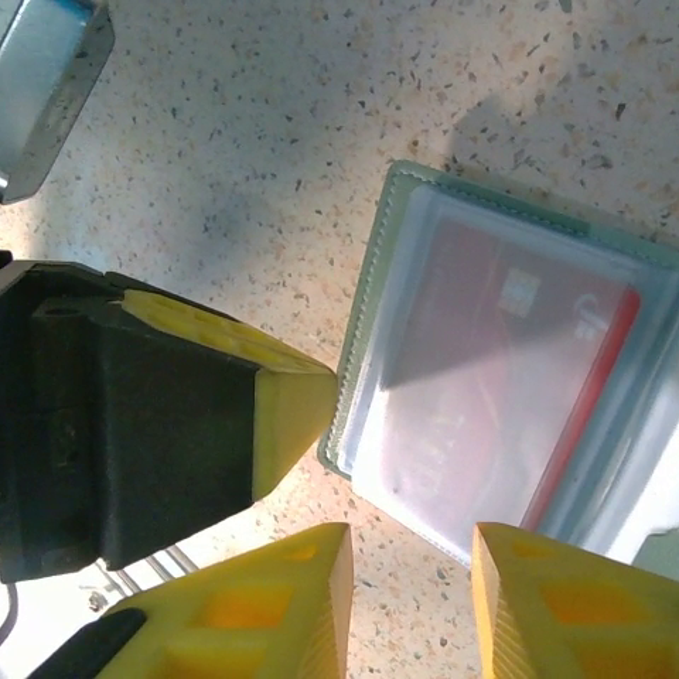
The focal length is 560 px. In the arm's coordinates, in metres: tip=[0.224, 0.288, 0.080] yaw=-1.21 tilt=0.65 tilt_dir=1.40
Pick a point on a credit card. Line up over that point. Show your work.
Credit card: at (501, 354)
Going straight down, the gripper lands at: (537, 452)
Gap right in the picture ~ -0.010 m
Gap up in the picture ~ 0.025 m
Picture right, in the arm's axes = (cos(yaw), sin(yaw)) = (cos(-1.21), sin(-1.21)) = (0.353, -0.936)
Picture up, in the arm's axes = (-sin(yaw), cos(yaw)) = (0.936, 0.353)
Move = gap right * picture right + gap up * picture up = -0.010 * (0.353, -0.936) + 0.025 * (0.936, 0.353) = (0.020, 0.018) m
New position = tip + move = (0.224, 0.288) + (0.020, 0.018) = (0.244, 0.306) m
Distance to move = sqrt(0.020**2 + 0.018**2) = 0.027 m
Lined up before the move (within 0.02 m)? 0.027 >= 0.02, so no
